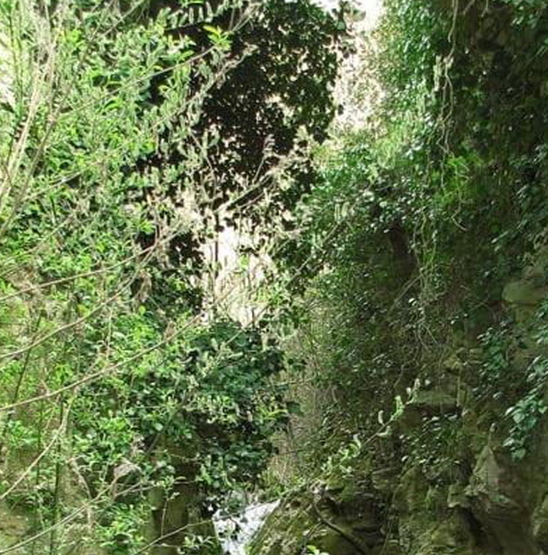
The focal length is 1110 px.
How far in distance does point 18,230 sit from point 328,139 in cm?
812

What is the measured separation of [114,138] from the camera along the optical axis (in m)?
4.41

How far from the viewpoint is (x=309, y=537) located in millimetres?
14247

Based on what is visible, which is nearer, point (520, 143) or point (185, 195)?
point (185, 195)

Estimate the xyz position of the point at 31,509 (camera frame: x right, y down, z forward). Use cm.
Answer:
(-141, 135, 670)

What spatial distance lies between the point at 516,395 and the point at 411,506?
4.14 m

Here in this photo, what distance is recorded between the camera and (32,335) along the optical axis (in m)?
4.02

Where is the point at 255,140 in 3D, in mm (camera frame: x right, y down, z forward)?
(-194, -1487, 12155)

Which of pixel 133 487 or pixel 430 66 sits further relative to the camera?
pixel 430 66

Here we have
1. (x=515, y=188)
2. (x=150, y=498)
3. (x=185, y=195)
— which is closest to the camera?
(x=185, y=195)

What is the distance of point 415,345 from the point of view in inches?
491

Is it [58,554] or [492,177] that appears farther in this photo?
[492,177]

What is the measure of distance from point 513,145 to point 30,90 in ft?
22.7

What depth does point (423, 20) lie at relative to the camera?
11.2m

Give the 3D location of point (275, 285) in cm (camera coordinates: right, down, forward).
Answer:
(1, 3, 485)

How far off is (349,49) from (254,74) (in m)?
1.18

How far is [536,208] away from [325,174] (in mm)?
3512

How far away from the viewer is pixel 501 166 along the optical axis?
1021 centimetres

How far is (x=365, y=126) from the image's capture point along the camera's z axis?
16125 mm

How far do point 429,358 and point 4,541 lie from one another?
5.95 metres

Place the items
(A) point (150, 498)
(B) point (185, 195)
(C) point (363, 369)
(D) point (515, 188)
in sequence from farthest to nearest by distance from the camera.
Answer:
1. (C) point (363, 369)
2. (D) point (515, 188)
3. (A) point (150, 498)
4. (B) point (185, 195)

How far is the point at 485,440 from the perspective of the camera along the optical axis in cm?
1137

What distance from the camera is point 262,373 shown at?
385 inches
